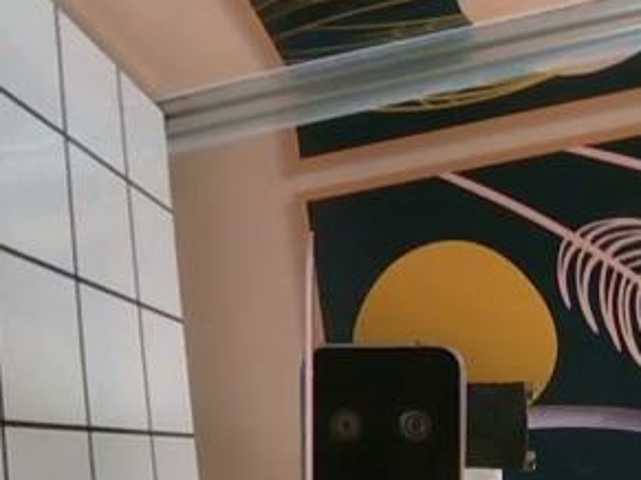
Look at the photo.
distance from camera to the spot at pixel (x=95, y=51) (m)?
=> 0.678
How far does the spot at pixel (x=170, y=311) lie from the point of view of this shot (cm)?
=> 73.1
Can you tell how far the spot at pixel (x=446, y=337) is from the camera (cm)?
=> 78.3
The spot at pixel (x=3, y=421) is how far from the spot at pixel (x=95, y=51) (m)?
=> 0.329
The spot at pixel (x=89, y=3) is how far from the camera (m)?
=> 0.664
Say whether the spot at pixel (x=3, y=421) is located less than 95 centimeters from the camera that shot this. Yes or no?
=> Yes
